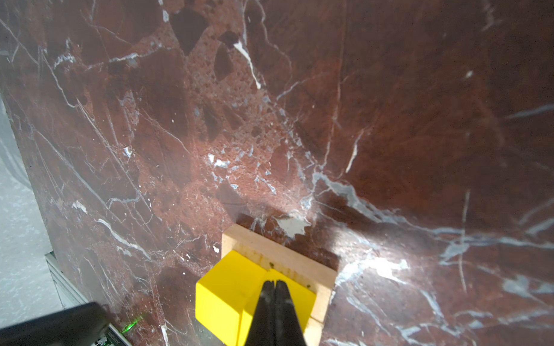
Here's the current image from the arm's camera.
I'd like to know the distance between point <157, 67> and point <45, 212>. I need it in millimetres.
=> About 478mm.
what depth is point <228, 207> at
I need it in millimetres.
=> Depth: 148mm.
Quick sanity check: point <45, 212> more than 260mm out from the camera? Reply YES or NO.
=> YES
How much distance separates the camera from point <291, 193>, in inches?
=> Around 4.7in.
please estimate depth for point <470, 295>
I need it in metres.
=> Point <470, 295> sits about 0.092m away.
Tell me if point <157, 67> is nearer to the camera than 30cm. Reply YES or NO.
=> YES
